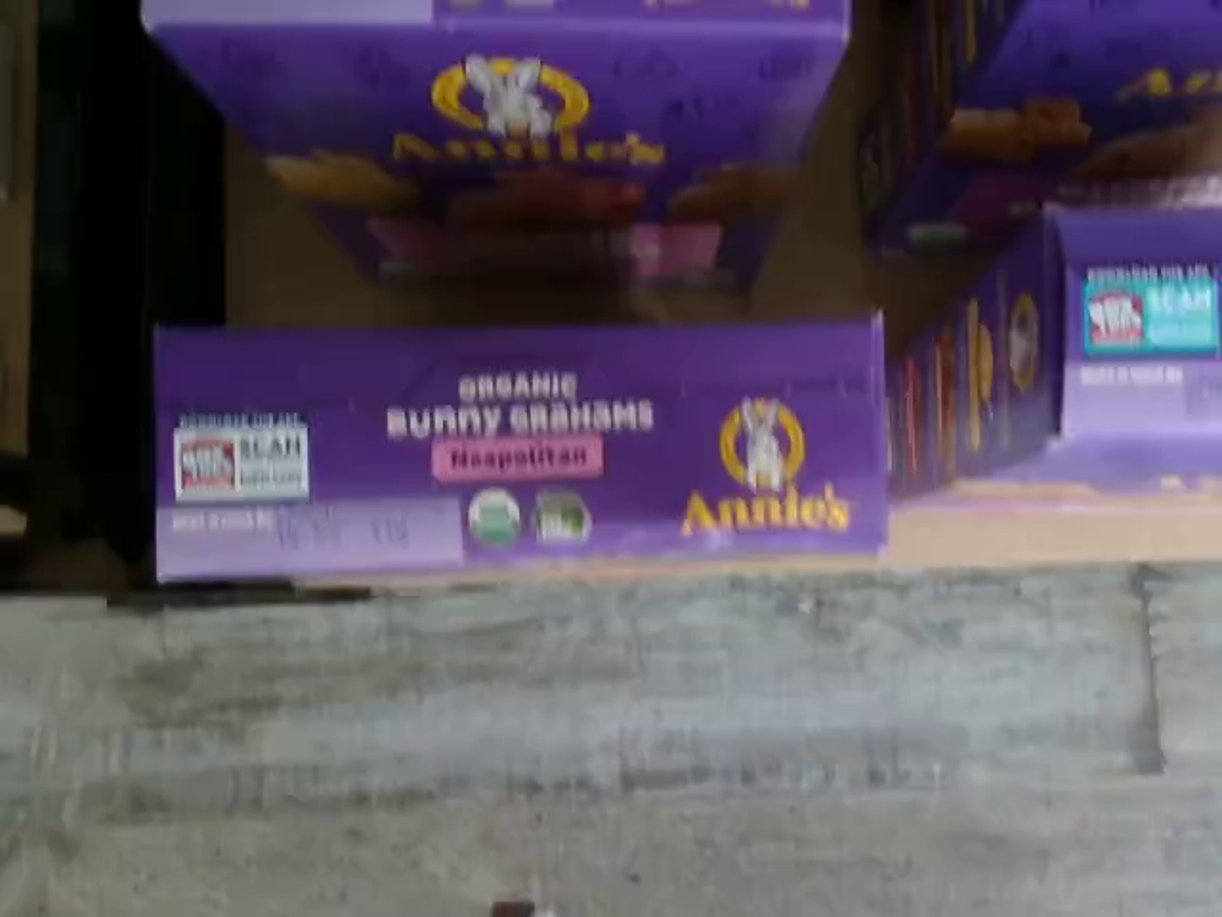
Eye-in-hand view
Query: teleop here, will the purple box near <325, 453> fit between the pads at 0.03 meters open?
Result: No.
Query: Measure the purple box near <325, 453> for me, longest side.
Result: 0.135 meters.
